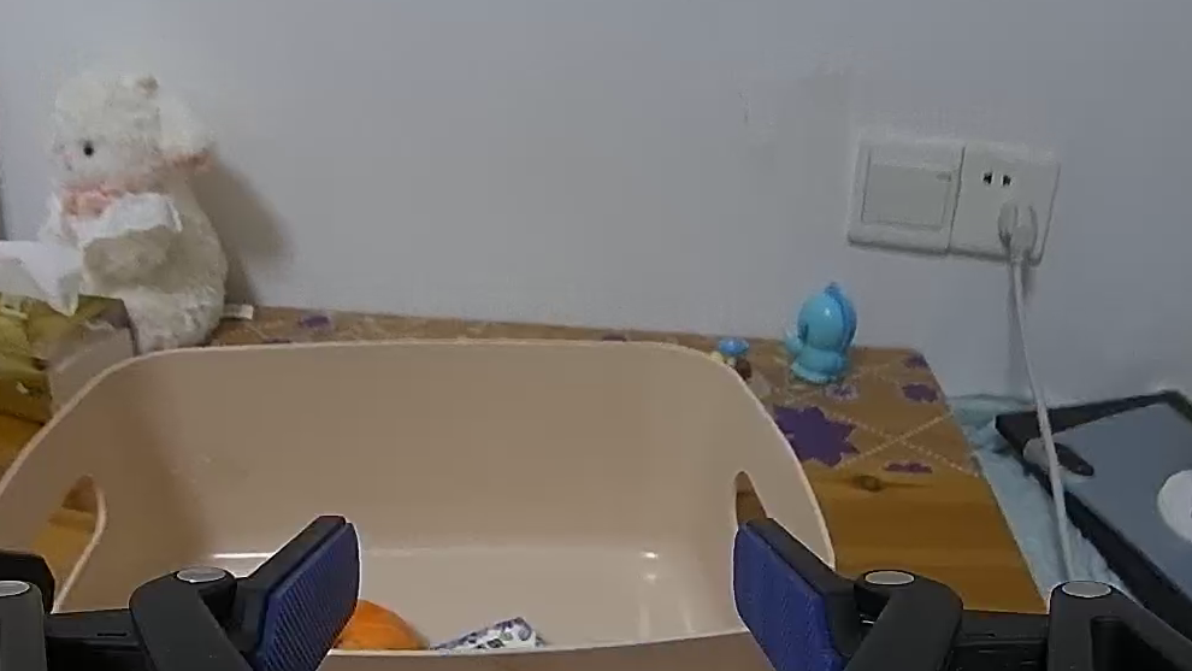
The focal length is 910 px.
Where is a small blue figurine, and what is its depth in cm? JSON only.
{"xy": [828, 322], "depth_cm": 62.7}
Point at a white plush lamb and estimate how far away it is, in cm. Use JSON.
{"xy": [127, 147], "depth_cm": 62.1}
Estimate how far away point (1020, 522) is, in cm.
57.2
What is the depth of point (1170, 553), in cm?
49.2
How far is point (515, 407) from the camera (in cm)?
42.4
